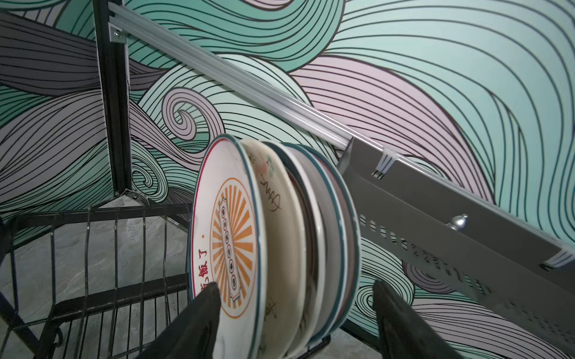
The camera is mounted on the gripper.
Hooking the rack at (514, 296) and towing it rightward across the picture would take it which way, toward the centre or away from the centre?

Away from the centre

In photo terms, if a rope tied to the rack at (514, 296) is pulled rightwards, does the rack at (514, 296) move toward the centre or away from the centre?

Away from the centre

